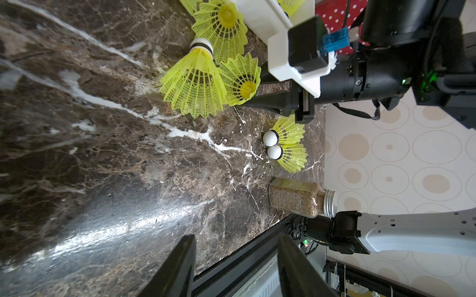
The neon yellow-green shuttlecock seen at (240, 71) is located 0.177 metres from the end effector's fingertips.
The lateral correction needed for the jar is to the right.
The approach depth from the fingertips to the jar is about 0.167 metres.
